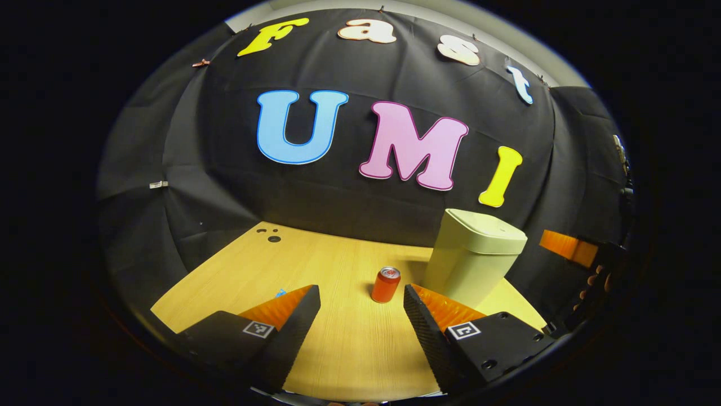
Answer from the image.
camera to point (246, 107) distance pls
Depth: 479 mm.
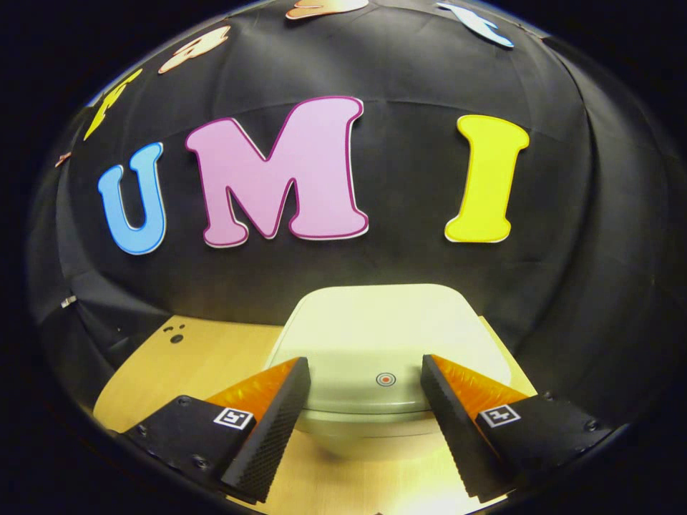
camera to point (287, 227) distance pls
Depth: 420 mm.
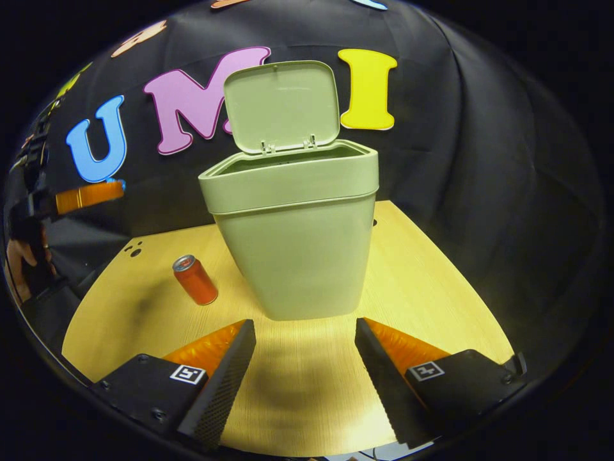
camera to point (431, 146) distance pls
Depth: 485 mm.
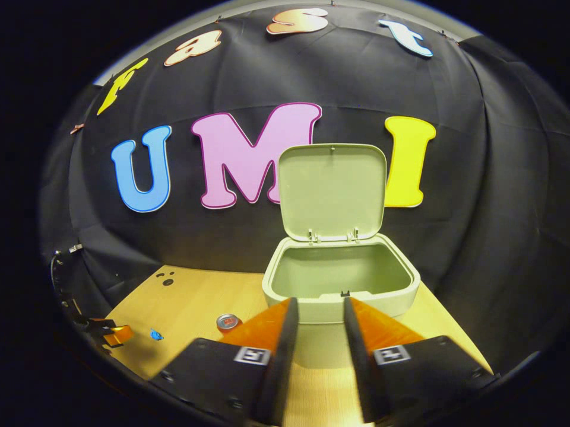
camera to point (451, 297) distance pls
Depth: 455 mm.
